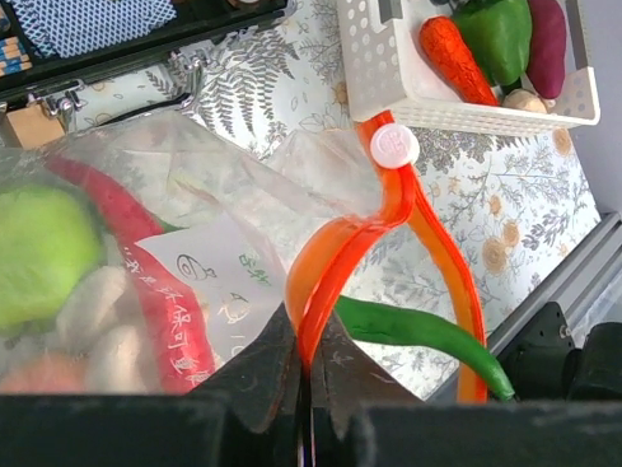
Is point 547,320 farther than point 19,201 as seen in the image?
Yes

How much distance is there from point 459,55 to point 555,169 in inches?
8.82

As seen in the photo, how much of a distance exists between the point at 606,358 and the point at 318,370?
45.4 centimetres

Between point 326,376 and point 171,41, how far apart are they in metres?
0.319

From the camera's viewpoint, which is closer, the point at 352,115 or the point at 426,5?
the point at 352,115

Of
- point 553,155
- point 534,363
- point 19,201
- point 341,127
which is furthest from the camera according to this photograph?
point 553,155

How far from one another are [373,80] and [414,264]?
17.0 centimetres

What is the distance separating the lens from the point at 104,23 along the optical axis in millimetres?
342

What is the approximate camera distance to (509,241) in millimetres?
595

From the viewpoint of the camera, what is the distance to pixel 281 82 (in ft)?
1.471

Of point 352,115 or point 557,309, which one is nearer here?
point 352,115

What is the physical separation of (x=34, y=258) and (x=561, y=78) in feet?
1.792

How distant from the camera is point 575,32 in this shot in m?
0.586

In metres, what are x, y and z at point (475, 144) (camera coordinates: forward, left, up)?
(0.584, -0.175, 0.095)

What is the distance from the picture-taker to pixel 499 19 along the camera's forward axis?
1.749 ft

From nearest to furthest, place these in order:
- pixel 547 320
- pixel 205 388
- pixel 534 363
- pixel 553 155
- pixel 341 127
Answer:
pixel 205 388, pixel 341 127, pixel 534 363, pixel 547 320, pixel 553 155

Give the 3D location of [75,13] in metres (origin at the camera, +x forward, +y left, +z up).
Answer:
(0.332, 0.143, 0.134)

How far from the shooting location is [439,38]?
525 mm

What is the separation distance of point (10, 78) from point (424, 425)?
0.326 meters

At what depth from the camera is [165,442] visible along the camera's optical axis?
0.106ft

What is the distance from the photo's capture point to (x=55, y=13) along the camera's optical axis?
1.065ft

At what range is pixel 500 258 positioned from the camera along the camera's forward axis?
58.3 cm

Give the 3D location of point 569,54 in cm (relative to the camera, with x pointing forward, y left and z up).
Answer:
(59.2, -28.1, 19.5)
